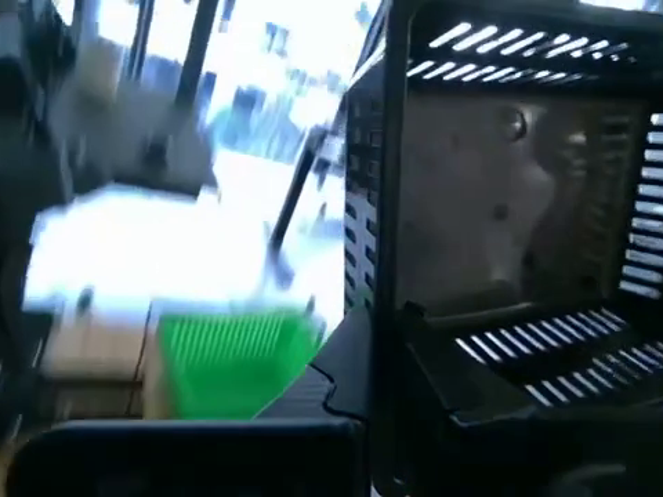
The photo places point x=456, y=102 at a depth of 18.0 centimeters.
Measured from the camera, point x=95, y=90 is 94.8 centimeters away.
Measured in 3D, the distance from point x=531, y=431 to point x=437, y=435 is 2.6 centimeters.
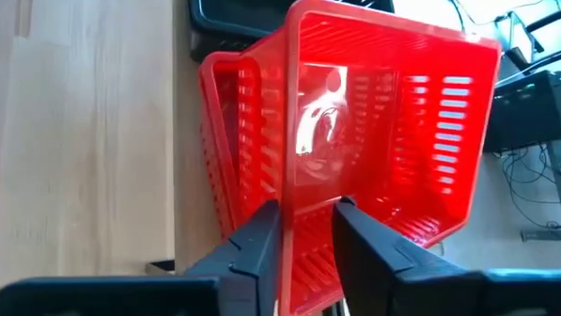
The photo places point x=179, y=241 at a depth of 17.9 centimeters.
Measured from the camera, point x=522, y=201 is 254.8 centimeters away.
Measured in 3D, the distance from point x=179, y=241 to point x=210, y=226 is 2.0 centimeters.
